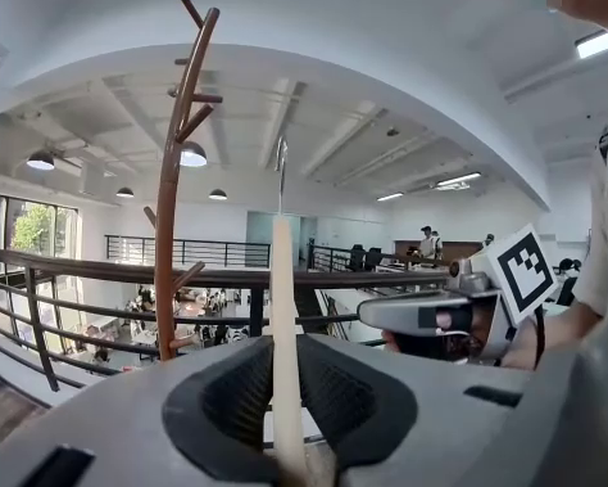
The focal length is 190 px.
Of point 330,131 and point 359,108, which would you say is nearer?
point 359,108

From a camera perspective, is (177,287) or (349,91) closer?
(177,287)

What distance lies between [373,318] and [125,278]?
0.982 meters

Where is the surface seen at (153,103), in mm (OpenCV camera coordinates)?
(-2558, -2478, 2311)

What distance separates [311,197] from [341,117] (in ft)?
9.983

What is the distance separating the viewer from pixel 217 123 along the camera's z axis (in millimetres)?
3475

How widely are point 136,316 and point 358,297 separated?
14.464 ft

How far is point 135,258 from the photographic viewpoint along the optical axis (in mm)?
4704

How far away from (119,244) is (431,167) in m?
9.366

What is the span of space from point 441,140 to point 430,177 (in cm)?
168.6

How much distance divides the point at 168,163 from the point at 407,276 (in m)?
1.216

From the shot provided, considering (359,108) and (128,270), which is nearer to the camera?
(128,270)

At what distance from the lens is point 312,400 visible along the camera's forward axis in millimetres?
90

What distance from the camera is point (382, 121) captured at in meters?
3.161

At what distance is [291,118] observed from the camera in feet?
11.374

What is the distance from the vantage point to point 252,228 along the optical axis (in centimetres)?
612.1

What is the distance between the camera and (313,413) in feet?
0.282

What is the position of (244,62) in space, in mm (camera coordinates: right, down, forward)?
(-316, -1059, 838)

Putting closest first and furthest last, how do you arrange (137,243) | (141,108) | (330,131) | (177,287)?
(177,287) → (141,108) → (330,131) → (137,243)

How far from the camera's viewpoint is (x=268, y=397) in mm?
90

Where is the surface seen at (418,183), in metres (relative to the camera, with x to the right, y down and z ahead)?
(3.395, -1.742, 5.211)

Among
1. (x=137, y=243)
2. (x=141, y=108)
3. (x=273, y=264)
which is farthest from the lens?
(x=137, y=243)

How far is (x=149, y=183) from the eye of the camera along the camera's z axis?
4.467m
